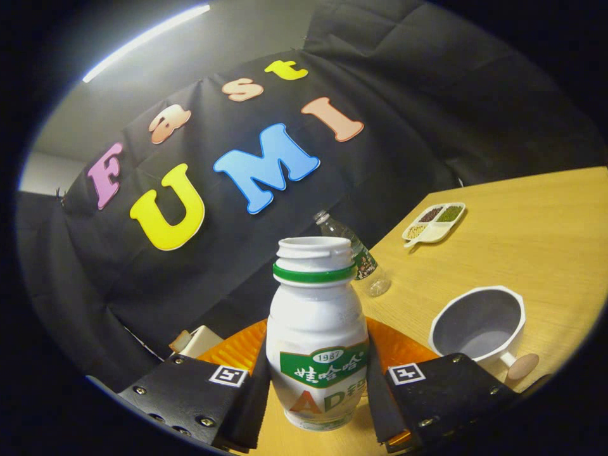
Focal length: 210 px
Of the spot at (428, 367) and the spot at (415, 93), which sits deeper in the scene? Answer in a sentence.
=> Of the spot at (428, 367) and the spot at (415, 93), the one with the larger depth is the spot at (415, 93).
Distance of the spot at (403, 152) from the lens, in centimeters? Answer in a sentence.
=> From the viewpoint of this photo, the spot at (403, 152) is 80.1 centimeters away.
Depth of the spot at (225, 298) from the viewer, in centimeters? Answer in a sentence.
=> The spot at (225, 298) lies at roughly 64.5 centimeters from the camera.
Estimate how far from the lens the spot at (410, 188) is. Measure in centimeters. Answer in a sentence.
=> The camera sees the spot at (410, 188) at a depth of 78.6 centimeters.
